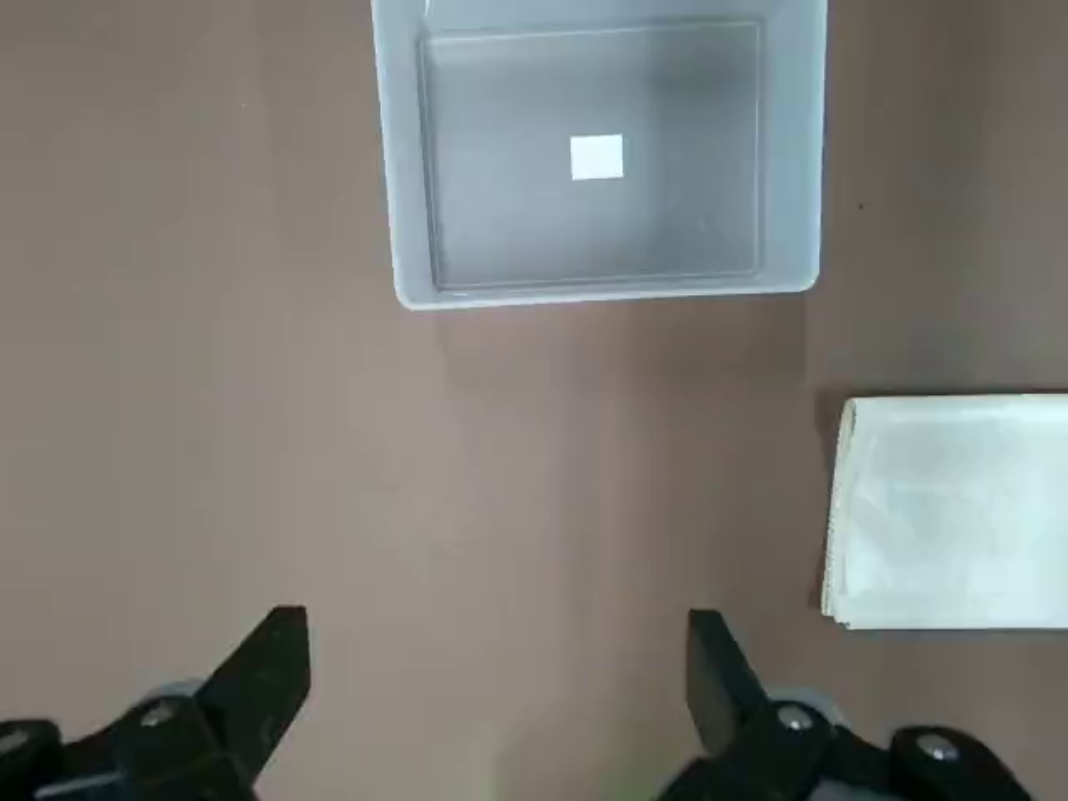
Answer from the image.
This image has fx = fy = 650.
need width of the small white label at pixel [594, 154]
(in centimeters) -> Something like 4.6 centimetres.
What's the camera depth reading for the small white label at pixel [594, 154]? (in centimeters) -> Close to 56.9 centimetres.
